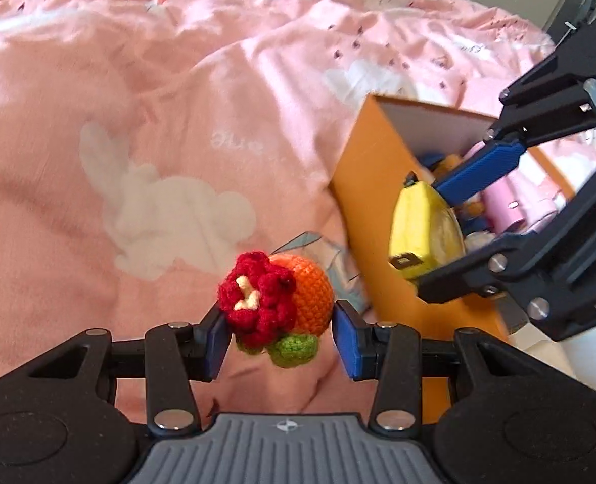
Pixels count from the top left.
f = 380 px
does the camera sit more than 0.04 m from the point at column 484, row 372 Yes
Now determine: the point at column 337, row 243 or the point at column 81, row 179, which is farther from the camera? The point at column 337, row 243
Please determine whether the point at column 415, row 388 is closer to the camera than the point at column 456, row 284. Yes
In terms of distance from the camera, by what margin does the point at column 548, row 206 exceed the point at column 126, row 356? A rough figure will do. 0.24 m
